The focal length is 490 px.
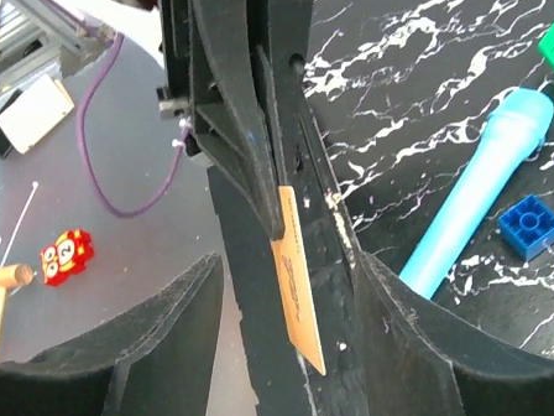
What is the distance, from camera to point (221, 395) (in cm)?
46.7

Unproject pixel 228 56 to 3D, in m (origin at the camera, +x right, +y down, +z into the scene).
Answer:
(-0.021, -0.065, 0.209)

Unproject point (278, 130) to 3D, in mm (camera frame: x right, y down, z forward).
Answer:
(1, -35, 222)

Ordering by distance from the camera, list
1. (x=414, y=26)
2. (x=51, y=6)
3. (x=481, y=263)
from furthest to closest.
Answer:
(x=51, y=6) > (x=414, y=26) > (x=481, y=263)

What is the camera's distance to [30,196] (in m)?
0.708

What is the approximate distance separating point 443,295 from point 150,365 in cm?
37.5

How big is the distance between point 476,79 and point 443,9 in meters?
0.102

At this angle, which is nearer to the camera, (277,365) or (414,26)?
(277,365)

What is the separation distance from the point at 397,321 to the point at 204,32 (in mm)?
155

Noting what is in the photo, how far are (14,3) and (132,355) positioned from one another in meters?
0.787

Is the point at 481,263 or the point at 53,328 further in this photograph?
the point at 53,328

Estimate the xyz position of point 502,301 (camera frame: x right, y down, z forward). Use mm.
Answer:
(184, 76, 388)

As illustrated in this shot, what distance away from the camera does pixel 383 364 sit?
0.101 meters

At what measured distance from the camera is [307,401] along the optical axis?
428 mm

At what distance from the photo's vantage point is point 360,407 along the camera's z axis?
0.409m

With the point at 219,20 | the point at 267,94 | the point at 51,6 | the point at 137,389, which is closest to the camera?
the point at 137,389

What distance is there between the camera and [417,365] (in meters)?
0.076

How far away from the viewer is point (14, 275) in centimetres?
62.5

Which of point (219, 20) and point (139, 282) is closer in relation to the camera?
point (219, 20)

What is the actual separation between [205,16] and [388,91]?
1.131 ft

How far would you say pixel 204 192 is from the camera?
567mm

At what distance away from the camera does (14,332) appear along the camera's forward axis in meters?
0.621

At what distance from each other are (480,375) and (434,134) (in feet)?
1.445
